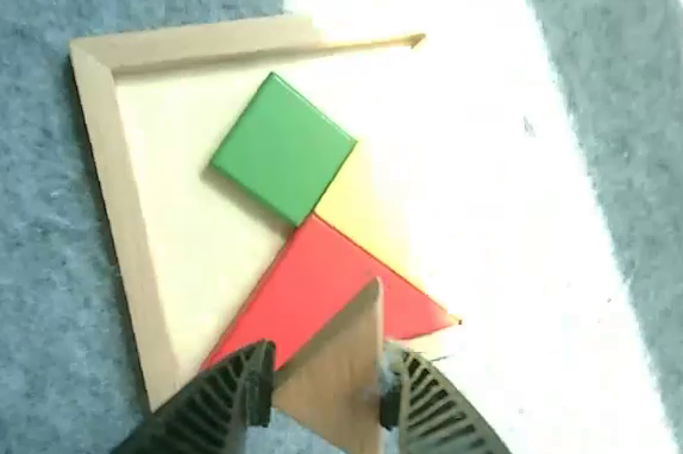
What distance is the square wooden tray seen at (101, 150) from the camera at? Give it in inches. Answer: approx. 6.4 inches
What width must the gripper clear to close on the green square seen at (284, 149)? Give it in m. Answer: approx. 0.036 meters
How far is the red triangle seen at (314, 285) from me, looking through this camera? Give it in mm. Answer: approx. 179 millimeters
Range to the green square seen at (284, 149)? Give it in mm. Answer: approx. 172 millimeters
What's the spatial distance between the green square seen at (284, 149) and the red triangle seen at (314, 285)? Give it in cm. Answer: approx. 4.6 centimeters
